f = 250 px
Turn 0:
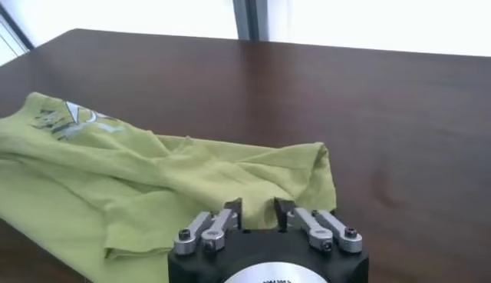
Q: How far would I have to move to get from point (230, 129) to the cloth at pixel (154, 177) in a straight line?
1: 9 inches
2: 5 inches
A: 2
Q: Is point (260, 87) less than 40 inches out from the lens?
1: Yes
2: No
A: 1
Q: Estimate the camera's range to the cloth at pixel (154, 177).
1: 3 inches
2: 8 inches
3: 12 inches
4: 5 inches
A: 3
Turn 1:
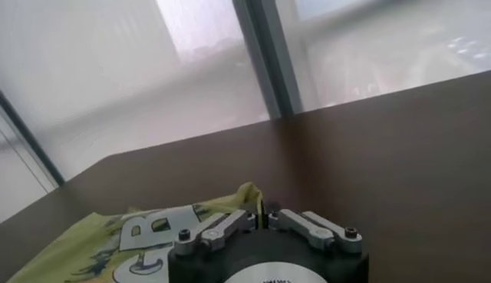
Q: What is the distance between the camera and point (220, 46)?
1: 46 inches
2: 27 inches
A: 2
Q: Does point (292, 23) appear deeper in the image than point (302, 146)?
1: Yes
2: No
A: 1
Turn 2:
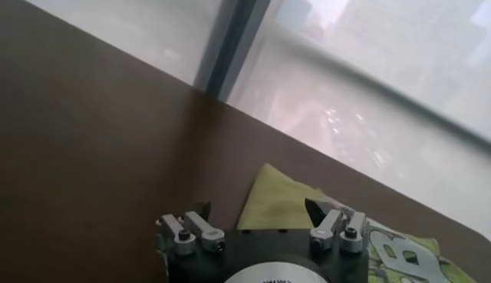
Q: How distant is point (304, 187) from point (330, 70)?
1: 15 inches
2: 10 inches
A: 1
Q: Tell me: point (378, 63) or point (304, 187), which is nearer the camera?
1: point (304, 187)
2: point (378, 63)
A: 1
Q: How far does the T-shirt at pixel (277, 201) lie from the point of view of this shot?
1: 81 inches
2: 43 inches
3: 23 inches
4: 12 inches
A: 4
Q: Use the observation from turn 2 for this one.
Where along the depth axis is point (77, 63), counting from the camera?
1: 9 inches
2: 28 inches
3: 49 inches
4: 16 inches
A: 4
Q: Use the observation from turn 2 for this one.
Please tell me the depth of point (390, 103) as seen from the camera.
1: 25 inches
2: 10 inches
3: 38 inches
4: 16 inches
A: 1
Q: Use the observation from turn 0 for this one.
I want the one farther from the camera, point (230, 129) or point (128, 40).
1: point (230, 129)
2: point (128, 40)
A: 2
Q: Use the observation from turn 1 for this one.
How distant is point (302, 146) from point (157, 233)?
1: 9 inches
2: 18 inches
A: 1
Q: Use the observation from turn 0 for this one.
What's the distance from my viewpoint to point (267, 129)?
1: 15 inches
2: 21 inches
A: 1
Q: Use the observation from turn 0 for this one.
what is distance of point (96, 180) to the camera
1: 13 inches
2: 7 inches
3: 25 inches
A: 1
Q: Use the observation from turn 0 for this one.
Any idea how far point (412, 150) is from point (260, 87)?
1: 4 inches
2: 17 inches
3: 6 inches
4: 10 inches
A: 4
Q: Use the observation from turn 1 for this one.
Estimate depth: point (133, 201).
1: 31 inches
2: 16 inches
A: 2
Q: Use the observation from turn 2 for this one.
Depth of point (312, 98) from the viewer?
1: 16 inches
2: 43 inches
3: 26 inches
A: 3
